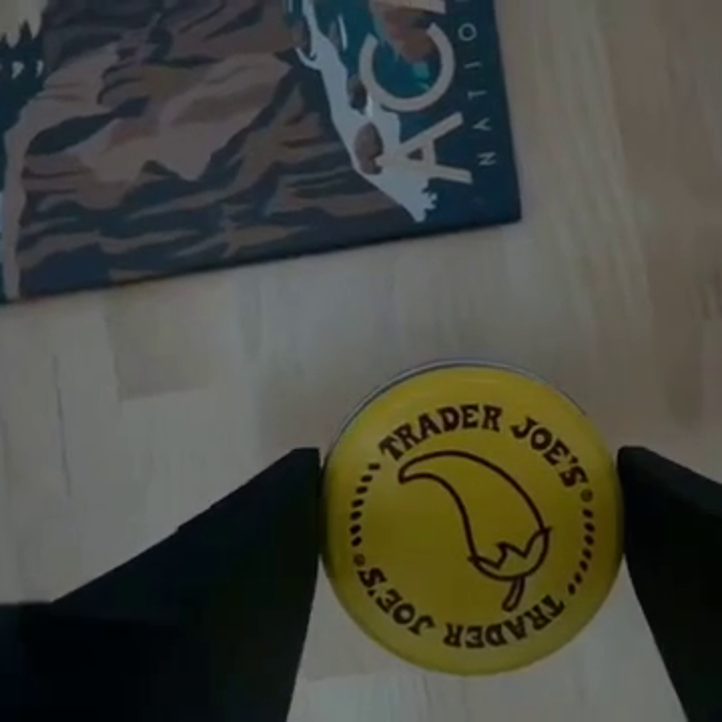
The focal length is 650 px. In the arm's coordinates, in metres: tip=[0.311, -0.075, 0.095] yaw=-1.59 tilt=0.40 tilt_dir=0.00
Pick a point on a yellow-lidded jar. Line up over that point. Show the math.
Yellow-lidded jar: pixel (472, 516)
Where the gripper would land: (470, 474)
Offset right in the image ≈ -0.001 m
Offset up in the image ≈ -0.005 m
Image right, in the arm's axes = (cos(yaw), sin(yaw)) = (cos(-1.59), sin(-1.59)) = (-0.019, -1.000)
Image up, in the arm's axes = (-sin(yaw), cos(yaw)) = (1.000, -0.019)
Move = offset right × image right + offset up × image up = -0.001 × (-0.019, -1.000) + (-0.005) × (1.000, -0.019) = (-0.005, 0.001) m
Target = tip + move = (0.311, -0.075) + (-0.005, 0.001) = (0.306, -0.074) m
Distance to move = √((-0.005)² + 0.001²) = 0.005 m
Lined up already (within 0.02 m)? 0.005 < 0.02, so yes
